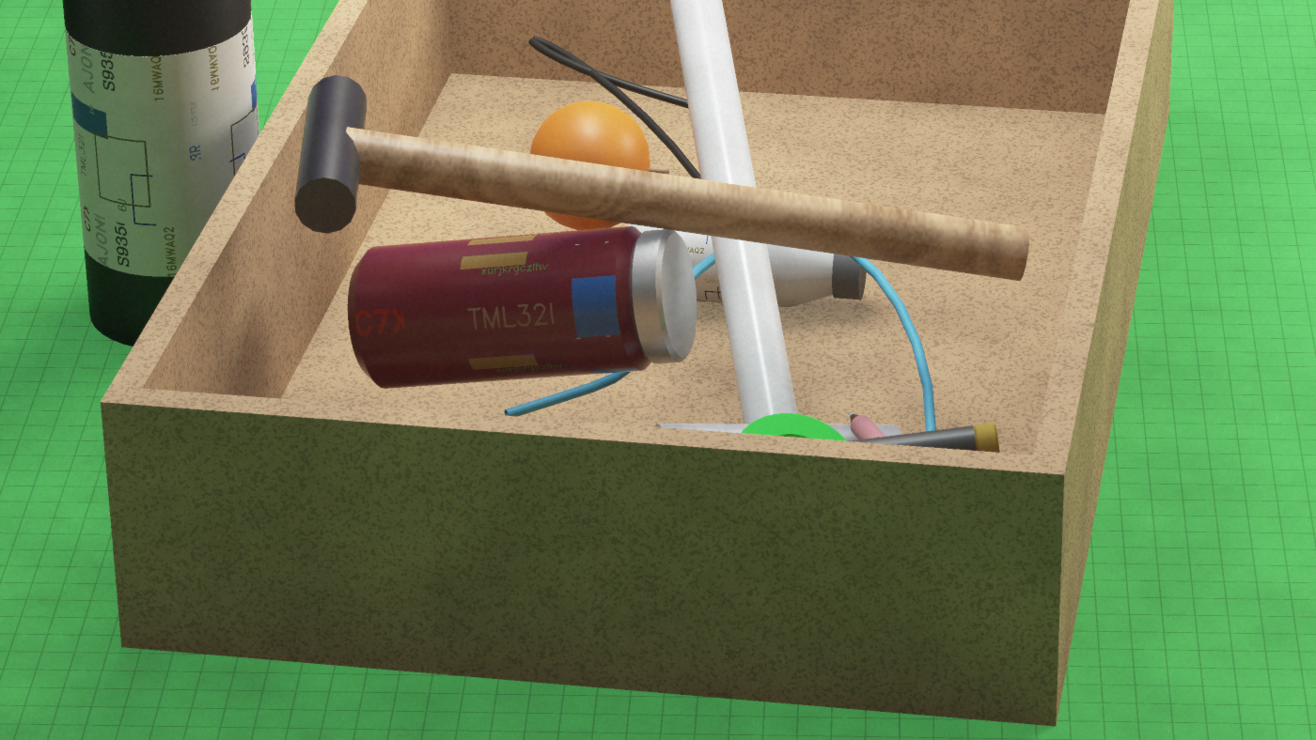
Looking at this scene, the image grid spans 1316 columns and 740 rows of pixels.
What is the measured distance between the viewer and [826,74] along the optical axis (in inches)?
93.04

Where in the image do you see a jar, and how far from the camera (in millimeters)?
(522, 306), 1983 millimeters

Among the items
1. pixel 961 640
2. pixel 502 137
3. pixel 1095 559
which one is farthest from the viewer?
pixel 502 137

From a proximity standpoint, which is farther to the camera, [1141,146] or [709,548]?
[1141,146]

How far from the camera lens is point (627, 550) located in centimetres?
183.2

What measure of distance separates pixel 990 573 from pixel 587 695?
0.18 m

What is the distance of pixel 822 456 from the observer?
179.4 cm

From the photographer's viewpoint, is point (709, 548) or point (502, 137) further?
point (502, 137)

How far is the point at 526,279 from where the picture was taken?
1985 millimetres

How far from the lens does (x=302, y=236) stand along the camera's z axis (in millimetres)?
2104

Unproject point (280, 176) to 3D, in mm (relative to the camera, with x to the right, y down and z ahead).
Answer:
(-174, -90, 2055)

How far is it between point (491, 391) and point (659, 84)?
346 mm

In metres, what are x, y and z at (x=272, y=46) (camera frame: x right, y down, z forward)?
(-0.212, -0.178, 2.445)

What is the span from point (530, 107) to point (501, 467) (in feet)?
1.87

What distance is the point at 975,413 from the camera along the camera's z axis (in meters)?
2.06

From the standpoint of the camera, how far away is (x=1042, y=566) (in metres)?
1.80

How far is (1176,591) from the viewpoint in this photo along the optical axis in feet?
6.33

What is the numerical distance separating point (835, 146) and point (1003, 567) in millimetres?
551
